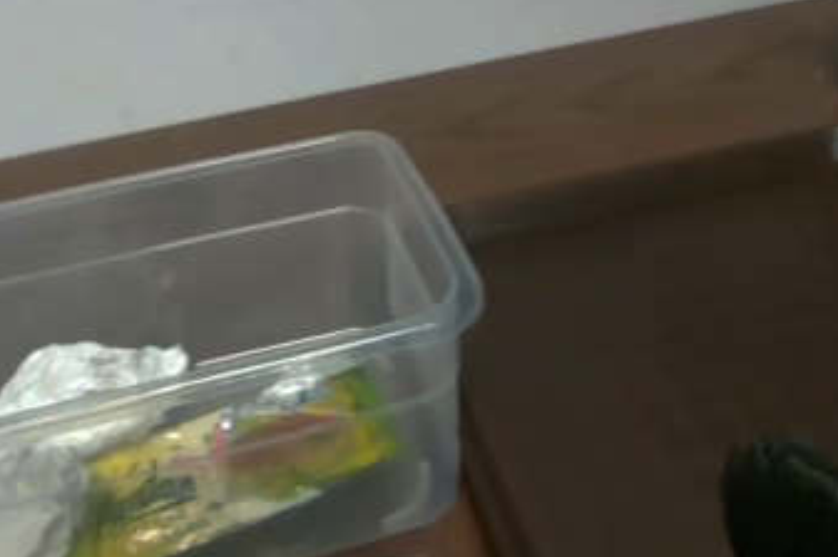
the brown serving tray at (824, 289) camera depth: 14.2 inches
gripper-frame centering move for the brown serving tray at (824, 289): 8.5 inches right, then 4.9 inches down
